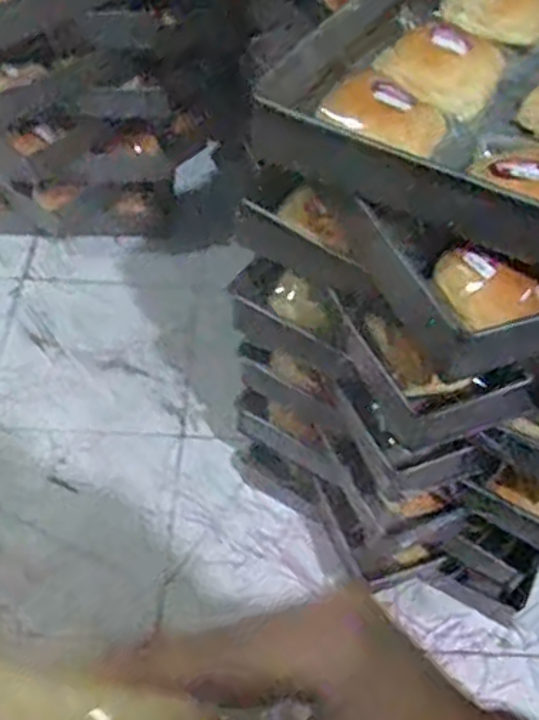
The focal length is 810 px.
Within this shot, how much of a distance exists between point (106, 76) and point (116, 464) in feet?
1.875

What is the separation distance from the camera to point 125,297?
132.8 cm

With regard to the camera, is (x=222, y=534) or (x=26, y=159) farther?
(x=26, y=159)

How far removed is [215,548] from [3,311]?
52.9 centimetres

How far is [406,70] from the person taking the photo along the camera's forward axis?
681 millimetres

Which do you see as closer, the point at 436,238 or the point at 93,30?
the point at 436,238

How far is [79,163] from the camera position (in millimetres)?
1287

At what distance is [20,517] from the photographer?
1.083 metres

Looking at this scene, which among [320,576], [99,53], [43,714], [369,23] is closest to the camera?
[43,714]

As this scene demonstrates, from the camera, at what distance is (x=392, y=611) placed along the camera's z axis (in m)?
0.997

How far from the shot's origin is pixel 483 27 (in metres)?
0.723

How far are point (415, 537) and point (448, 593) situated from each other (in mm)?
170

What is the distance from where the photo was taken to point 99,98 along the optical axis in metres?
1.220

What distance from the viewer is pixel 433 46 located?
67.2cm

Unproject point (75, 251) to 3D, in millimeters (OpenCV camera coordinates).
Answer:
(-328, -183, 1360)

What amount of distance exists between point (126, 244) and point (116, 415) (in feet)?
1.175

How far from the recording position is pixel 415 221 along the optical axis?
0.607 m

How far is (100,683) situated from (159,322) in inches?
42.86

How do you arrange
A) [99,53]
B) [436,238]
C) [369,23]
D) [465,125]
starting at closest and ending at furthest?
1. [436,238]
2. [465,125]
3. [369,23]
4. [99,53]

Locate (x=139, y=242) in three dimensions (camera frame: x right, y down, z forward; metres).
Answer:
(-0.226, -0.204, 1.402)

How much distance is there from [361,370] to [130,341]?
599 millimetres

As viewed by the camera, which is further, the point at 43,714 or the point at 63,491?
the point at 63,491

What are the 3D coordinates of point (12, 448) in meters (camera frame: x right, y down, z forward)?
(-0.361, 0.124, 1.138)
